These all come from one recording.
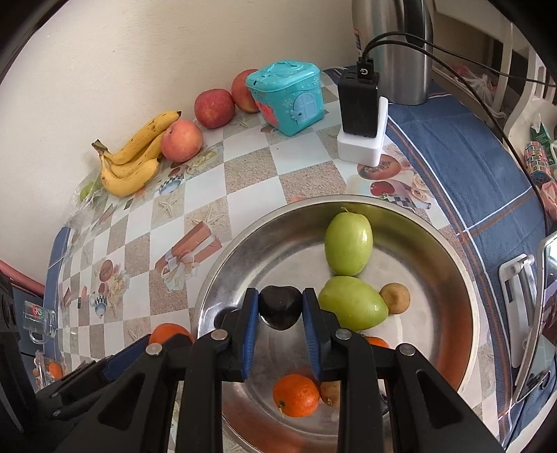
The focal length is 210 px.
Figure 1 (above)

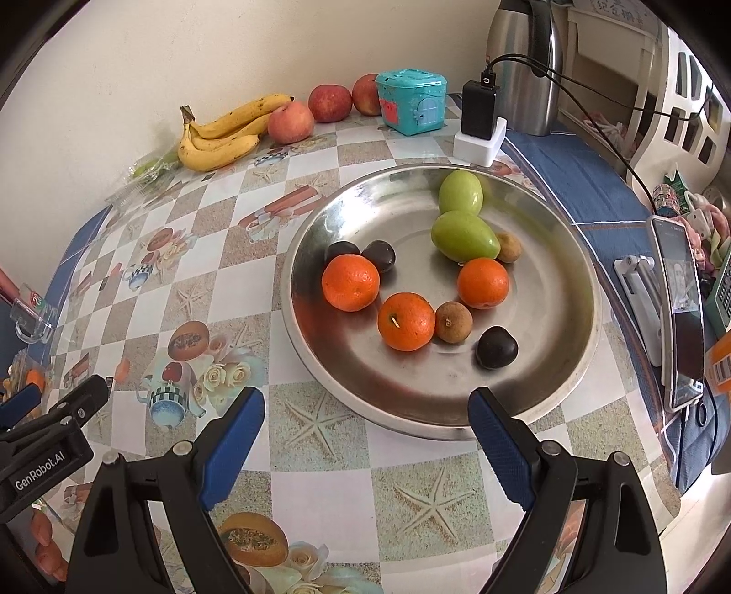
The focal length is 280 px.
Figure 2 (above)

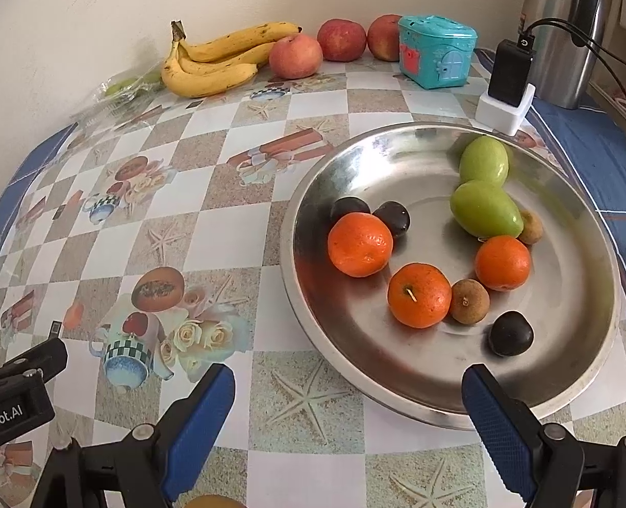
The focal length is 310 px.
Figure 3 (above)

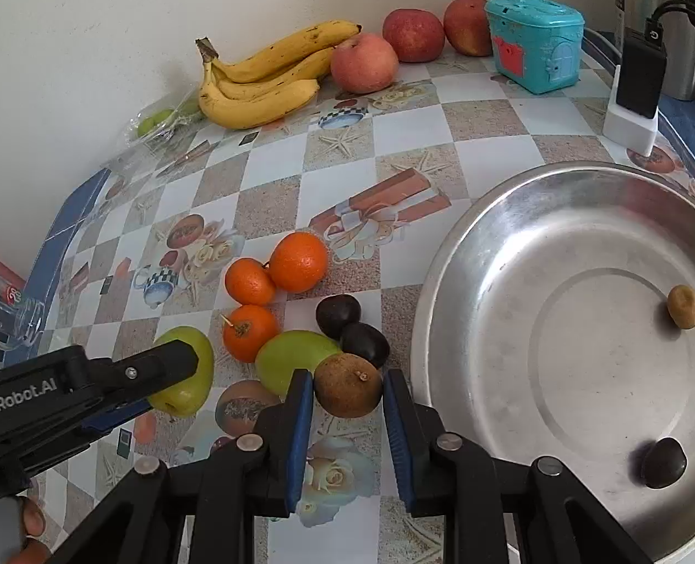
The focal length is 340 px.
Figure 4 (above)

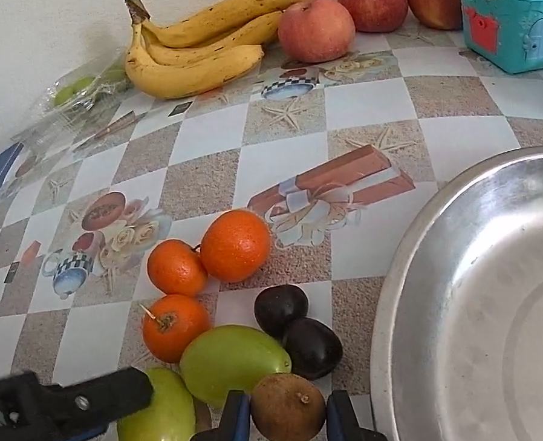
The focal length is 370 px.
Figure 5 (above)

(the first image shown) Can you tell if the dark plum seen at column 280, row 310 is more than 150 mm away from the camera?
No
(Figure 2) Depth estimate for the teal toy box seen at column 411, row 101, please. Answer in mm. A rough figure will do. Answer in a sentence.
The teal toy box seen at column 411, row 101 has a depth from the camera of 272 mm.
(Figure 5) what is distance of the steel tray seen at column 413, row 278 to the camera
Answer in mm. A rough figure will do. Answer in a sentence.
The camera is separated from the steel tray seen at column 413, row 278 by 146 mm.
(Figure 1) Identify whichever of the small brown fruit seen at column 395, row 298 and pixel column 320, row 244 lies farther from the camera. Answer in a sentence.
Comparing how far the small brown fruit seen at column 395, row 298 and pixel column 320, row 244 are from the camera, the farther is pixel column 320, row 244.
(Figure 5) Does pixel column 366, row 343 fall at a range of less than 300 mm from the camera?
Yes
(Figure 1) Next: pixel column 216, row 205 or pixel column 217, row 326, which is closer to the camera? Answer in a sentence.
Of pixel column 216, row 205 and pixel column 217, row 326, the camera is closer to pixel column 217, row 326.
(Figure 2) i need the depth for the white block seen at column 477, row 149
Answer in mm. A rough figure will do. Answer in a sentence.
The photo places the white block seen at column 477, row 149 at a depth of 260 mm.
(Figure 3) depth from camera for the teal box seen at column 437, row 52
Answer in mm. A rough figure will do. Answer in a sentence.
The teal box seen at column 437, row 52 has a depth from the camera of 282 mm.
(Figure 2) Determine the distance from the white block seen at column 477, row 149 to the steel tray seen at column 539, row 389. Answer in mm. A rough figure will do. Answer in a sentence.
The actual distance between the white block seen at column 477, row 149 and the steel tray seen at column 539, row 389 is close to 262 mm.
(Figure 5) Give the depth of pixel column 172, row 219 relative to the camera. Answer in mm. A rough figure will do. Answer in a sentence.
In camera coordinates, pixel column 172, row 219 has a depth of 262 mm.
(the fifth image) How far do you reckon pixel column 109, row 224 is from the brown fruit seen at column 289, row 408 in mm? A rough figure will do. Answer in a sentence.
In the real scene, pixel column 109, row 224 and the brown fruit seen at column 289, row 408 are separated by 237 mm, point to point.
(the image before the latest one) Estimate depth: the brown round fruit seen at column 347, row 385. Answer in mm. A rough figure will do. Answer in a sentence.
The estimated depth of the brown round fruit seen at column 347, row 385 from the camera is 116 mm.
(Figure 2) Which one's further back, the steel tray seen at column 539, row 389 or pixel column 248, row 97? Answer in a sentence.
Looking at the steel tray seen at column 539, row 389 and pixel column 248, row 97, the one further back is pixel column 248, row 97.
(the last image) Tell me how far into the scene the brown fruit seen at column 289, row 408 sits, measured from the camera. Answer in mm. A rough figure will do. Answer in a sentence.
The distance between the lens and the brown fruit seen at column 289, row 408 is 107 mm.
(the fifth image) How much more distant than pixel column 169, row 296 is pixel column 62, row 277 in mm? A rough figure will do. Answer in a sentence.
The depth of pixel column 62, row 277 minus the depth of pixel column 169, row 296 comes out to 87 mm.
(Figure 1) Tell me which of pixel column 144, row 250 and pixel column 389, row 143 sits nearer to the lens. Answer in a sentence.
Looking at pixel column 144, row 250 and pixel column 389, row 143, the camera sits closer to pixel column 389, row 143.
